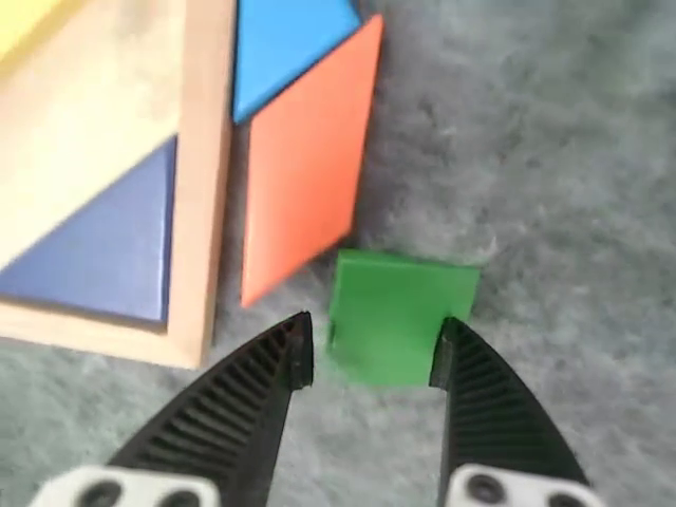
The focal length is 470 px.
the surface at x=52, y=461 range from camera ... 156 millimetres
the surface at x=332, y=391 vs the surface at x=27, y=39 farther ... the surface at x=332, y=391
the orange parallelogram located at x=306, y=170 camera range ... 109 millimetres
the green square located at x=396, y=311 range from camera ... 119 millimetres
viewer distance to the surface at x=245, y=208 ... 120 millimetres
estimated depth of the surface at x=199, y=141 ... 107 millimetres
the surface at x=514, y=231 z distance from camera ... 119 millimetres
